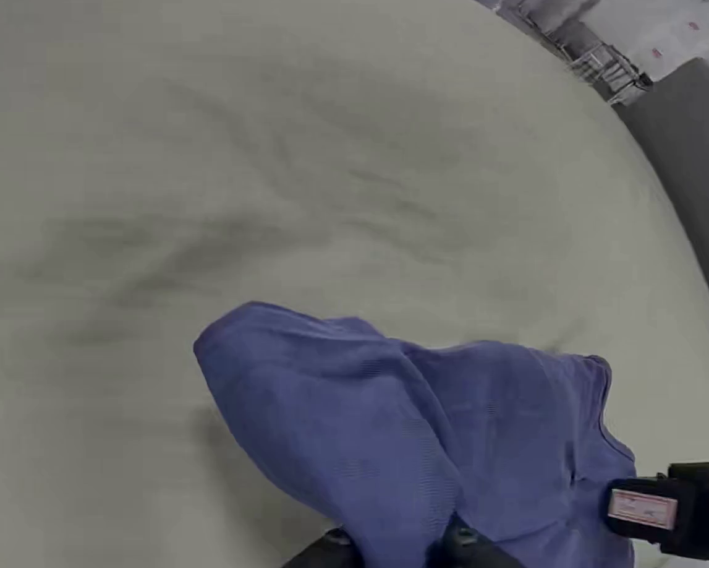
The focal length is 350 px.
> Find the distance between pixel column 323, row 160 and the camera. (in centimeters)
Approximately 25.0 cm.
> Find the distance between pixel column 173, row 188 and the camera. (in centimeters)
Approximately 19.7 cm.
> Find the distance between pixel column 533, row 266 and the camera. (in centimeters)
Approximately 29.4 cm.
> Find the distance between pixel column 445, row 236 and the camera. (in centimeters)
Approximately 26.2 cm.
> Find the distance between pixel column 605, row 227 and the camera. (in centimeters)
Approximately 42.3 cm.
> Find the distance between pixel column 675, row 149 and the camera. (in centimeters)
Approximately 90.5 cm.
